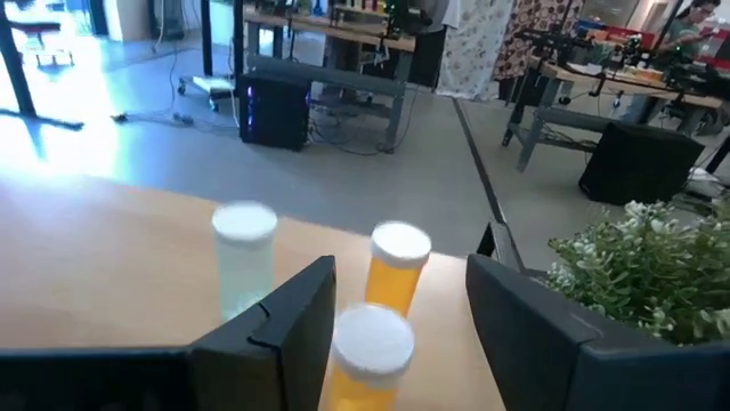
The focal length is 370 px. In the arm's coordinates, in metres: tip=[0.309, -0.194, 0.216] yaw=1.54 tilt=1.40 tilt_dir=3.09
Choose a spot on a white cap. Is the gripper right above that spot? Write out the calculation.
White cap: pixel (399, 241)
Spot straight below the gripper: (393, 328)
Gap right in the image: about 0.005 m
Gap up in the image: about 0.049 m
Image right, in the arm's axes = (cos(yaw), sin(yaw)) = (cos(1.54), sin(1.54)) = (0.031, 1.000)
Image up, in the arm's axes = (-sin(yaw), cos(yaw)) = (-1.000, 0.031)
Move = gap right * image right + gap up * image up = 0.005 * (0.031, 1.000) + 0.049 * (-1.000, 0.031) = (-0.049, 0.007) m
Goal = tip + move = (0.309, -0.194) + (-0.049, 0.007) = (0.260, -0.187) m
Distance to move = sqrt((-0.049)^2 + 0.007^2) = 0.049 m
Lined up (within 0.02 m)? 0.049 >= 0.02, so no
